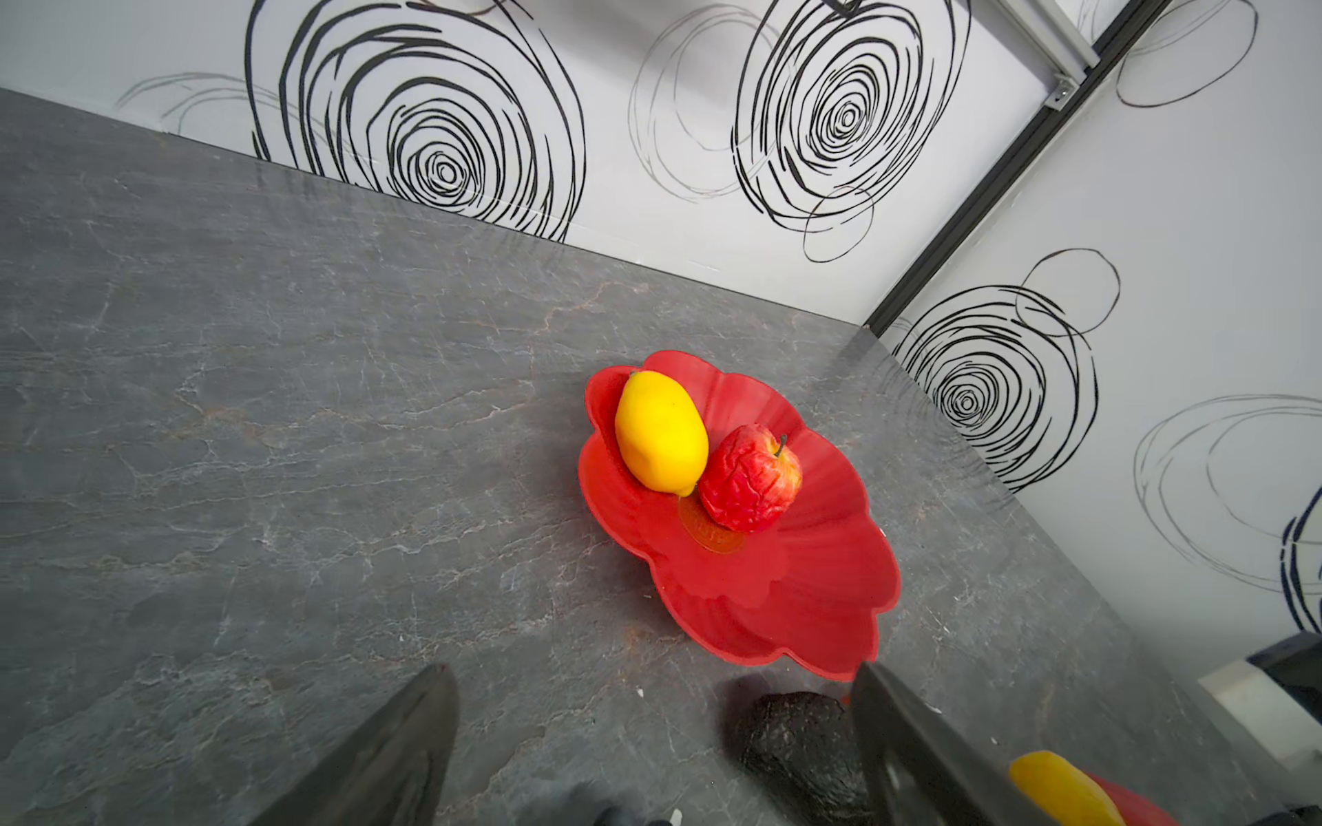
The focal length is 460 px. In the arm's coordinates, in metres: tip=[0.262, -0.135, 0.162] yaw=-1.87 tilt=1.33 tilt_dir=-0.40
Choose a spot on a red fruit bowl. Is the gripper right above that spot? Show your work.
Red fruit bowl: pixel (801, 615)
Spot straight below the gripper: below the picture
Gap right in the picture ≈ 0.174 m
Gap up in the picture ≈ 0.117 m
Picture right, in the arm's axes = (cos(yaw), sin(yaw)) = (cos(-1.87), sin(-1.87)) = (-0.295, -0.956)
Picture up, in the arm's axes = (-sin(yaw), cos(yaw)) = (0.956, -0.295)
Move = gap right · picture right + gap up · picture up = 0.174 · (-0.295, -0.956) + 0.117 · (0.956, -0.295) = (0.061, -0.201) m
New position = tip + move = (0.262, -0.135) + (0.061, -0.201) = (0.323, -0.336) m
Distance to move = √(0.061² + (-0.201)²) = 0.210 m
Lined up (within 0.02 m)? 0.210 ≥ 0.02, so no
